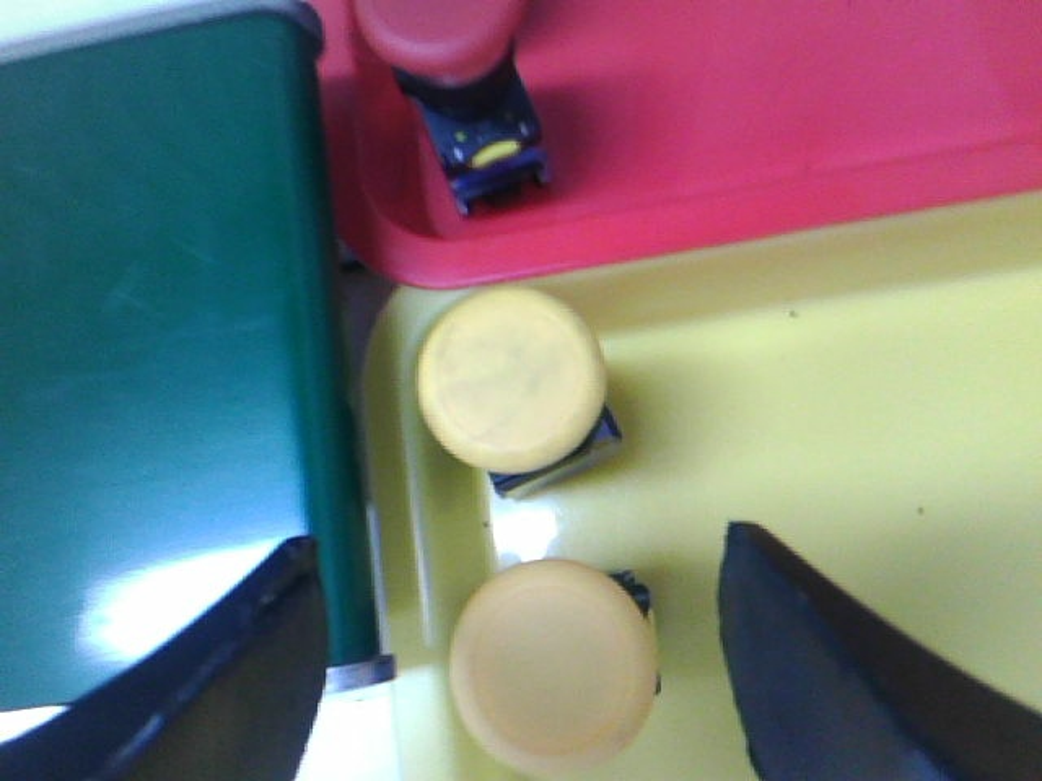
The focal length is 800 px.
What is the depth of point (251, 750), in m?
0.085
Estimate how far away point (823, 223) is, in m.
0.207
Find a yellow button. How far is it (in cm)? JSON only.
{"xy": [551, 666], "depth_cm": 14.7}
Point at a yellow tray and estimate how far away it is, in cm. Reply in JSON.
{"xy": [831, 386], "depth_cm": 22.7}
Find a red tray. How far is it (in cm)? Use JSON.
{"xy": [707, 122], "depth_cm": 25.0}
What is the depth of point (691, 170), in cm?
24.6
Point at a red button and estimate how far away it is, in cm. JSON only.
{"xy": [450, 41], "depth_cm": 17.5}
